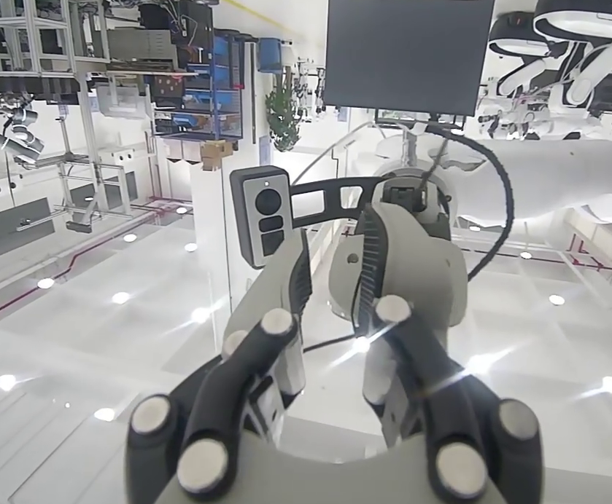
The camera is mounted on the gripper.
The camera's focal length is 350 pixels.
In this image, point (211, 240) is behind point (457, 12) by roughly 3.15 m.
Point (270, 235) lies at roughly 0.24 m from the camera.
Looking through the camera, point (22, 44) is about 3.01 m away.
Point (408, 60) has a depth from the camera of 1.52 m.
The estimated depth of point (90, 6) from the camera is 3.57 m.
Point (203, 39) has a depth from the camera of 3.70 m.
